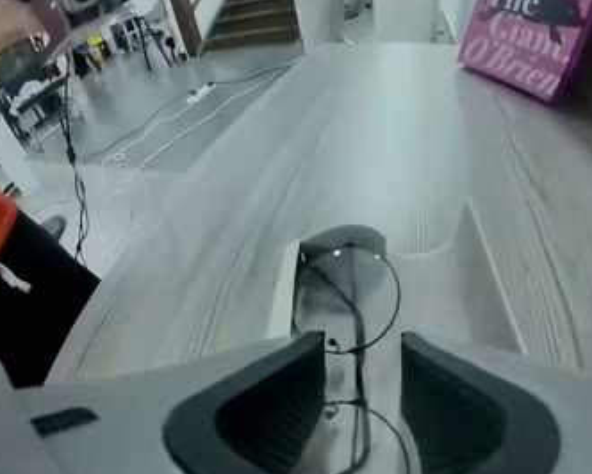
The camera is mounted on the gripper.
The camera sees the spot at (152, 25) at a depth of 233.0 centimeters.
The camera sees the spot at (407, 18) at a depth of 99.9 centimeters.
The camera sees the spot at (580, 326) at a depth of 9.5 centimeters.
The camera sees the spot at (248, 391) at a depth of 7.1 centimeters.
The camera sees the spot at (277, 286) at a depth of 17.0 centimeters.
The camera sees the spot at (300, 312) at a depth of 15.6 centimeters.
